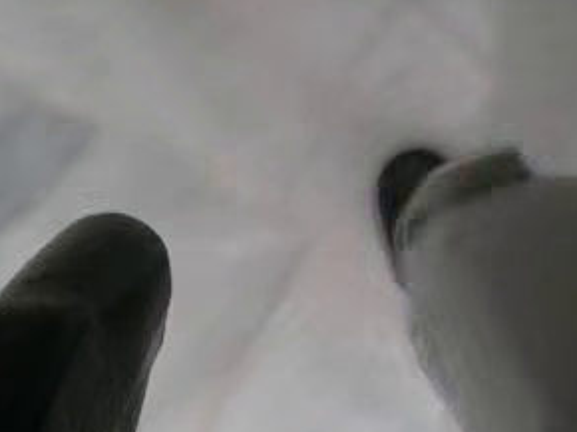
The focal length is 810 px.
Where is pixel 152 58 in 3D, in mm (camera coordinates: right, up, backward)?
(-93, 109, -576)

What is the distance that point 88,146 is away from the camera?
23.27 inches

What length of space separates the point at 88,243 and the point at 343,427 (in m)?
0.546

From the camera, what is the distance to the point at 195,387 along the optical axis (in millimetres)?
615

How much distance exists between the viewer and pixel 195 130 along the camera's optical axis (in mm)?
582

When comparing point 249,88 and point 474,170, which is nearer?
point 474,170

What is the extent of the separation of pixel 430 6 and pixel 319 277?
20.8cm

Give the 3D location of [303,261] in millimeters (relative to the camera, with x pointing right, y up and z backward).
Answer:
(12, -33, -592)

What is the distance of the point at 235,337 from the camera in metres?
0.606

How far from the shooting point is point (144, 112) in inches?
22.95

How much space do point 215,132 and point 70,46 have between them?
11.5cm

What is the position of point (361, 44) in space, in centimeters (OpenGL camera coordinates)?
(5.1, 11.9, -56.3)

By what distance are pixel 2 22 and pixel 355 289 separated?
12.13 inches

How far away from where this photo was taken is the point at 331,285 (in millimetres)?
594

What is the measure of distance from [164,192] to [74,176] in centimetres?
6.4

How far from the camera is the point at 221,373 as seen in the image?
61.2 cm

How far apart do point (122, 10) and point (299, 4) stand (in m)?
0.122

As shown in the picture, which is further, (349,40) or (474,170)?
(349,40)

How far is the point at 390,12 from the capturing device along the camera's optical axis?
557 millimetres

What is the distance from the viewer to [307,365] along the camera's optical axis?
60.5cm
